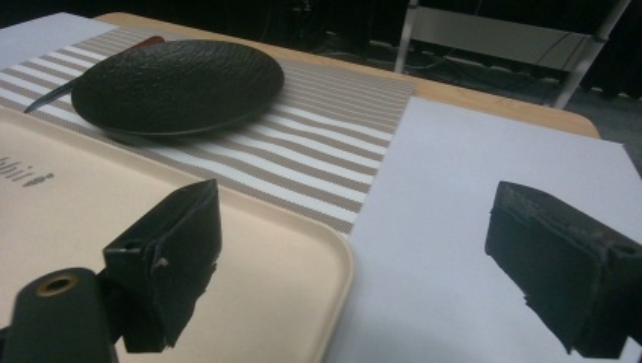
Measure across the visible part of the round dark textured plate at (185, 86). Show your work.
Real size ≈ 20.3 cm
Opposite edges: (71, 96), (283, 79)
Size in the image = √((283 − 71)² + (96 − 79)²) = 213 px
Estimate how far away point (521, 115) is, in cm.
41.2
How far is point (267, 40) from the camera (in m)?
1.579
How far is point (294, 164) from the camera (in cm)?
28.9
